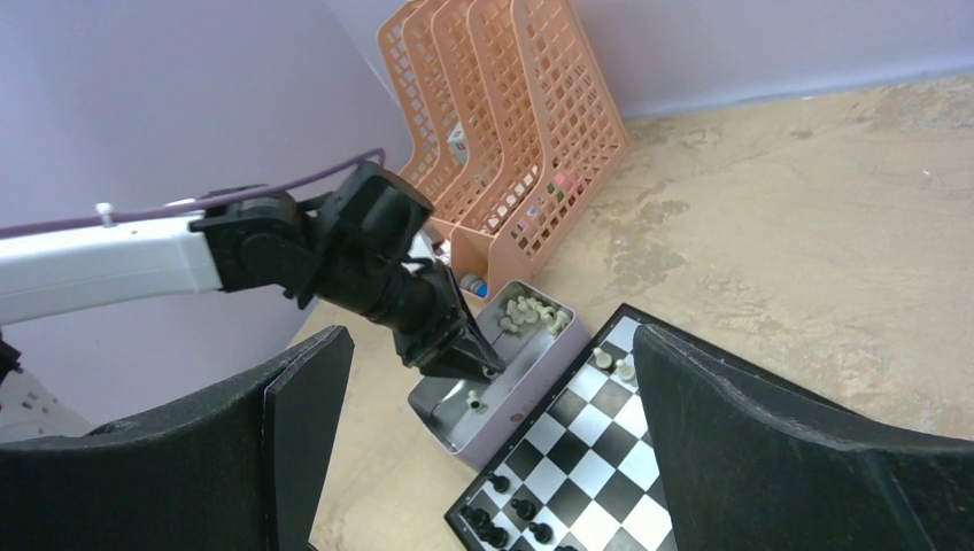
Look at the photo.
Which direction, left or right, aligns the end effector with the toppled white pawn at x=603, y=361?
right

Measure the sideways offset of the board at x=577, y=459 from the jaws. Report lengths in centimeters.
7.4 cm right

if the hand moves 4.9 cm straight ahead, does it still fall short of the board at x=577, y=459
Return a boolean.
true

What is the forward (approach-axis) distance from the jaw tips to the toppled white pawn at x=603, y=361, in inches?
6.6 in

